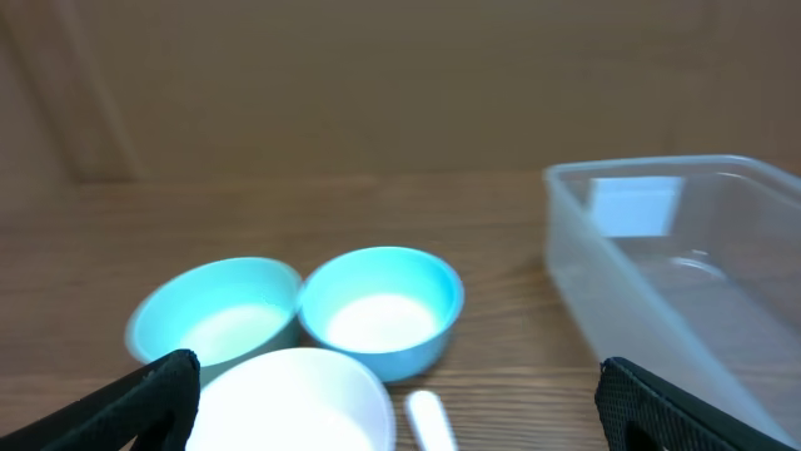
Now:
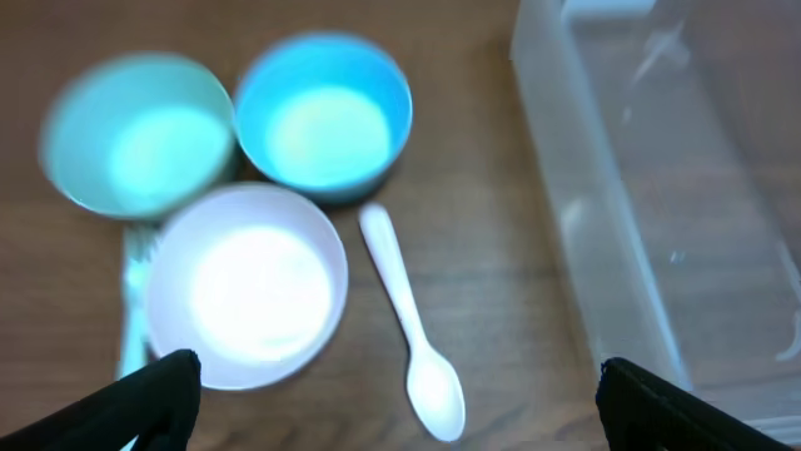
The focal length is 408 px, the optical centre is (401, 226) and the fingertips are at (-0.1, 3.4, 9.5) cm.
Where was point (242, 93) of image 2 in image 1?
[313, 276]
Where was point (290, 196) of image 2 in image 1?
[341, 356]
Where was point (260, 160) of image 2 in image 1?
[317, 330]
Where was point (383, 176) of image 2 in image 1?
[433, 361]
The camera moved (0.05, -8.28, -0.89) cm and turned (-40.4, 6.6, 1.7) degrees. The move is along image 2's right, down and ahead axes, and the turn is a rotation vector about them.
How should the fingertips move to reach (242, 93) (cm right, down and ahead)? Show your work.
In image 1: (313, 276)
Lens distortion: small
Without the rotation = (313, 276) rotated by (40.4, -6.6, -1.7) degrees = (235, -43)
Shift in y = -43 - 93 = -136 px
Pixels from centre = -43 - 226 = -269 px
Depth = (focal length * move down - pixels from centre * move ahead) / shift = (408 * (-8.28) - (-269) * (-0.89)) / (-136) = (-3378.24 - 239.41) / (-136) = -3617.65 / (-136) = 26.6 cm
Right of the camera: about -10.5 cm
Down from the camera: about -8.8 cm
From the fingertips = (right, down, depth) - fingertips = (-10.5, -8.8, 26.6) - (-0.1, 3.4, 9.5) = (-10.4, -12.2, 17.1) cm
Between the fingers? no
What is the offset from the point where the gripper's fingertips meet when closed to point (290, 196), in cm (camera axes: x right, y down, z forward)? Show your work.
In image 1: (341, 356)
Lens distortion: small
Without the rotation = (341, 356) rotated by (40.4, -6.6, -1.7) degrees = (287, 57)
Shift in y = 57 - 196 = -139 px
Pixels from centre = 57 - 226 = -169 px
Depth = (focal length * move down - pixels from centre * move ahead) / shift = (408 * (-8.28) - (-169) * (-0.89)) / (-139) = (-3378.24 - 150.41) / (-139) = -3528.65 / (-139) = 25.4 cm
Right of the camera = (x - centre x) * depth / focal length = (290 - 401) * 25.4 / 408 = -6.9 cm
Down from the camera = (y - centre y) * depth / focal length = (196 - 226) * 25.4 / 408 = -1.9 cm
From the fingertips = (right, down, depth) - fingertips = (-6.9, -1.9, 25.4) - (-0.1, 3.4, 9.5) = (-6.8, -5.3, 15.9) cm
Between the fingers? no
